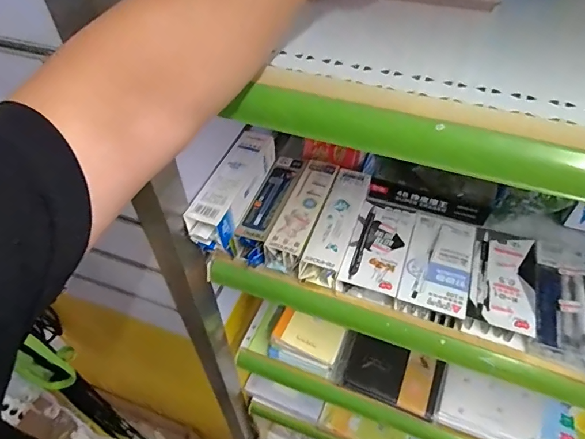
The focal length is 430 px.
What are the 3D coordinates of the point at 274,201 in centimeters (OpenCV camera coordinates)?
(-2.4, -2.4, 57.9)

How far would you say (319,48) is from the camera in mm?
373

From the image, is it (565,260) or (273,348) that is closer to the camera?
(565,260)

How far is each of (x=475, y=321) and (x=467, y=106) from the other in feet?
0.932

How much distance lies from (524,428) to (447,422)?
0.115 metres

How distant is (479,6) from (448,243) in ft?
0.890

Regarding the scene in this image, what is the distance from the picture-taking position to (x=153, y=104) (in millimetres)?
259

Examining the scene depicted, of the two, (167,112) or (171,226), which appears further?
(171,226)

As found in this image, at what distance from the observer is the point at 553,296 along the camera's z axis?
1.655 feet

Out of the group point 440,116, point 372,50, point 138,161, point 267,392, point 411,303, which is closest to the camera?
point 138,161

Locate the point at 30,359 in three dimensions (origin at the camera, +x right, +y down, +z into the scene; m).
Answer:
(-0.337, 0.180, 0.554)

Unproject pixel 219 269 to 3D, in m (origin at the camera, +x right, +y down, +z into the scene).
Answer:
(-0.098, 0.067, 0.578)

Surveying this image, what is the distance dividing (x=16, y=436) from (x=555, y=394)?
503 millimetres

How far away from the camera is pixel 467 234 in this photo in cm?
56.1

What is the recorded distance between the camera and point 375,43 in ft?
1.267

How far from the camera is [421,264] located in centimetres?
52.7

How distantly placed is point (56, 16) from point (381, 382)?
0.637 m

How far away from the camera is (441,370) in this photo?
695 mm

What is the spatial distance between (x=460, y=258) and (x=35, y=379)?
0.578 metres

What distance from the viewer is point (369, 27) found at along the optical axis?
0.402 meters

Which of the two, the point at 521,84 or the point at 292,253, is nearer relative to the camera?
the point at 521,84

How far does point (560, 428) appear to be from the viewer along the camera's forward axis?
2.214 feet

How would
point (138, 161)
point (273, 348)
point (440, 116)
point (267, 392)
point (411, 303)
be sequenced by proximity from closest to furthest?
1. point (138, 161)
2. point (440, 116)
3. point (411, 303)
4. point (273, 348)
5. point (267, 392)
